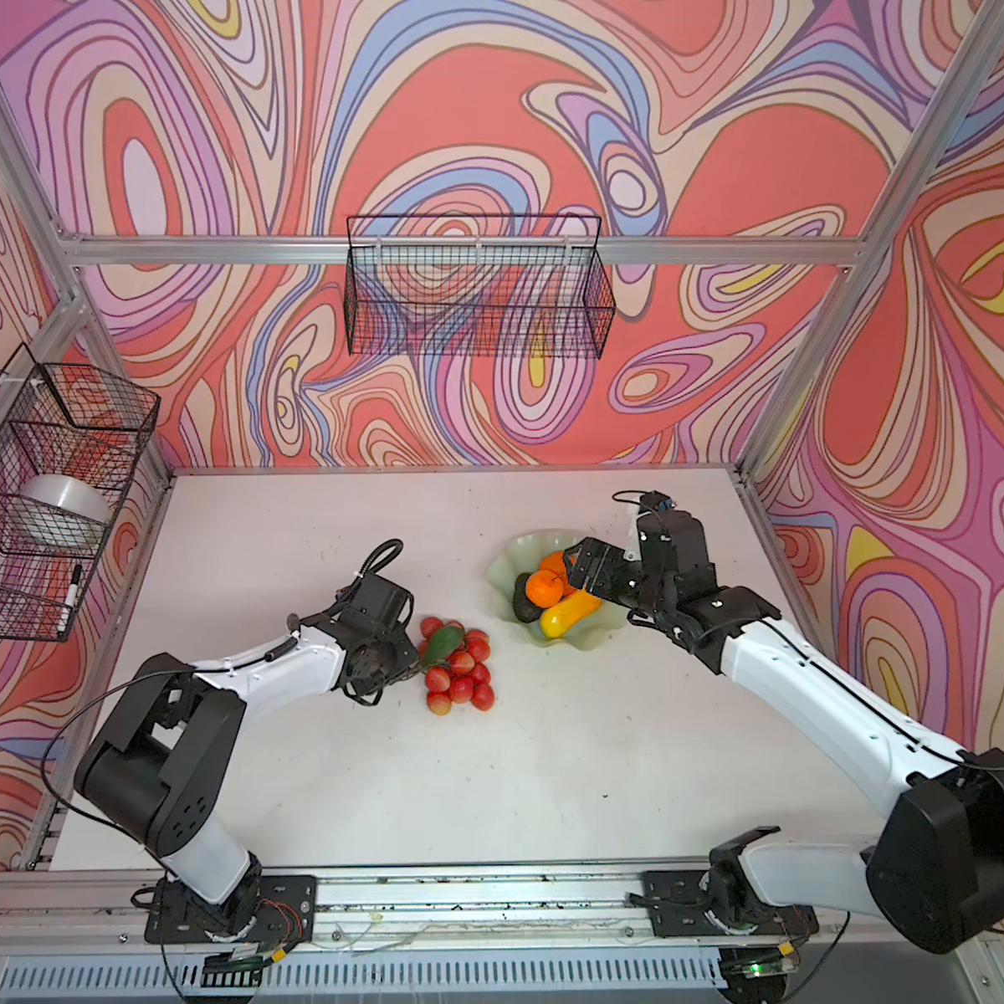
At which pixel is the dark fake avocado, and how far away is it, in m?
(525, 611), 0.977 m
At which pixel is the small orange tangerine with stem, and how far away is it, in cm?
(544, 590), 96.2 cm
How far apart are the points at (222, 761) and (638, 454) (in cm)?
104.5
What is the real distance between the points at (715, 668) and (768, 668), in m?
0.063
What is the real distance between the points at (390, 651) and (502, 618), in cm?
24.1
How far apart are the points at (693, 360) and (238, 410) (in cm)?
84.6
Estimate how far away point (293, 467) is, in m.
1.270
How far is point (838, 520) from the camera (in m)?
1.012
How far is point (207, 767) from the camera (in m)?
0.466
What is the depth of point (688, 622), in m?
0.604
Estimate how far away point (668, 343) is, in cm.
107.7
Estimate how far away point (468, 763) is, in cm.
86.5
